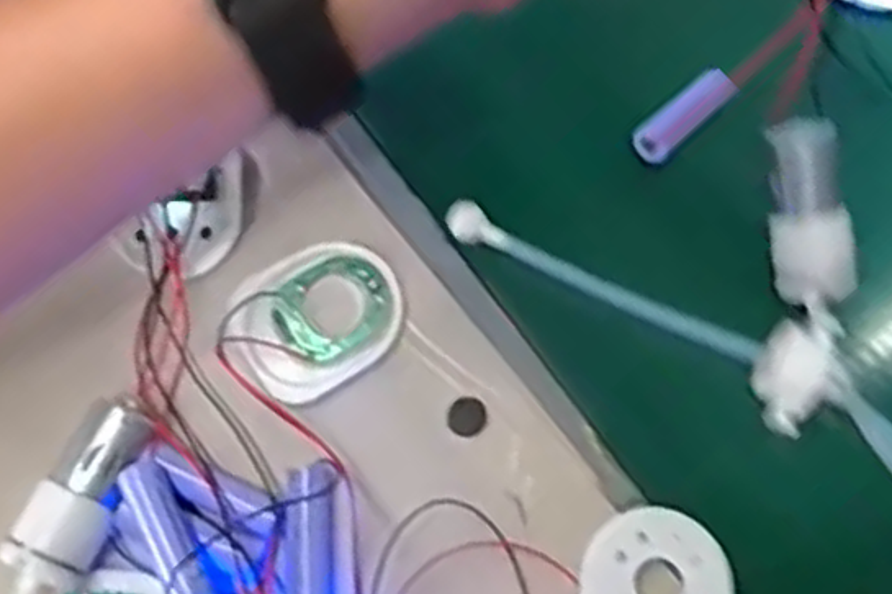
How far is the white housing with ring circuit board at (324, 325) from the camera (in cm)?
35.5
